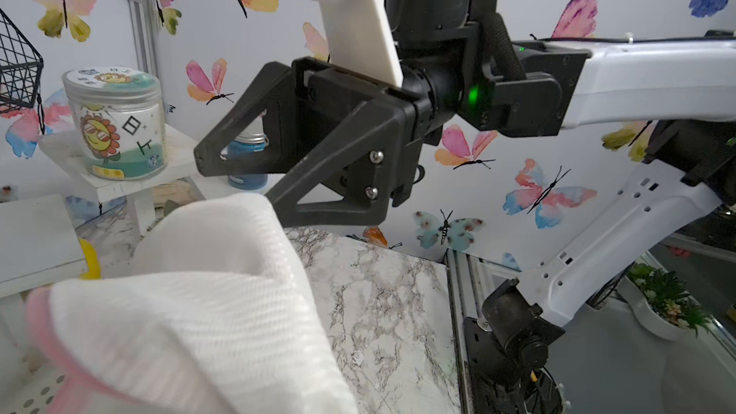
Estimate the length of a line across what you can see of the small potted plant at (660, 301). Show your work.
Real span: about 11.3 cm
Edges: (638, 320), (683, 284)
Span in the image = sqrt((683 - 638)^2 + (320 - 284)^2) = 58 px
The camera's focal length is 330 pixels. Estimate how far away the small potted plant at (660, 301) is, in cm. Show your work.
Distance = focal length * real span / span in the image = 330 * 11.3 / 58 = 64.3 cm
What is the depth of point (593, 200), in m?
0.663
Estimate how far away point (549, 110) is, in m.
0.221
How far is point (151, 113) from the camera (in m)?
0.338
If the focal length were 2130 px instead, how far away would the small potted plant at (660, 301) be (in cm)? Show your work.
Distance = focal length * real span / span in the image = 2130 * 11.3 / 58 = 415.0 cm
